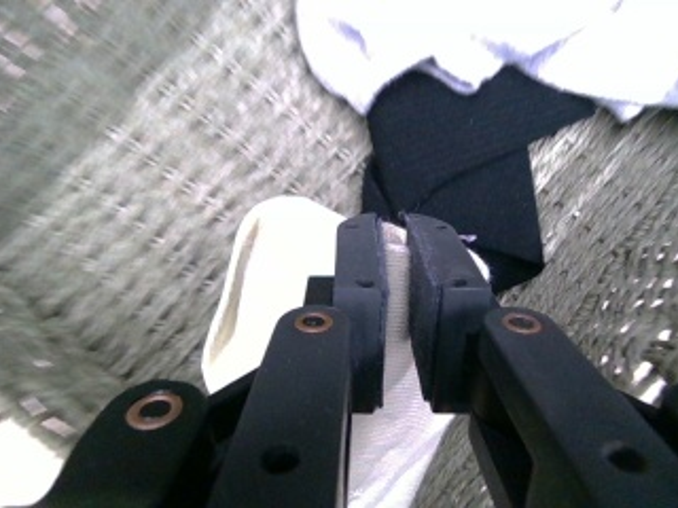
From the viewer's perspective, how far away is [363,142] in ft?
0.678

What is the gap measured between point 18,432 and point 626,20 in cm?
26.0

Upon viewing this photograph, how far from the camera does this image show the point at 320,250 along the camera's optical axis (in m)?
0.137

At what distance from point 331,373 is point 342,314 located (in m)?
0.016

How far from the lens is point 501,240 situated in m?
0.188

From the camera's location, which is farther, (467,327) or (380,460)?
(380,460)

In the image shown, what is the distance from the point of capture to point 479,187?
0.636 ft

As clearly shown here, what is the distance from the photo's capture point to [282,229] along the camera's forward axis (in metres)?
0.140

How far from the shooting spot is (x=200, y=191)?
0.204 m

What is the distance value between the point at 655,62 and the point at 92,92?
9.49 inches

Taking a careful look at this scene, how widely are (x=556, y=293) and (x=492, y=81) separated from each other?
0.324 feet

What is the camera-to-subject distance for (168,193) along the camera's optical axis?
20.4cm

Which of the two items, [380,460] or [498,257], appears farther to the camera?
[498,257]

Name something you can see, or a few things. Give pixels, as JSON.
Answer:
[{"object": "pale sock", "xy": [261, 265]}]

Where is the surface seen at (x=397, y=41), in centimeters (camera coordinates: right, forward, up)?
(2.3, 18.1, 8.4)

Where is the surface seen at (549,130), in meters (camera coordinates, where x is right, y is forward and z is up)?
(0.093, 0.197, 0.054)

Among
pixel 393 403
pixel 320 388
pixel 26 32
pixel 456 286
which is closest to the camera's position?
pixel 320 388

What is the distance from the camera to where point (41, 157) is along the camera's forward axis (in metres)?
0.203
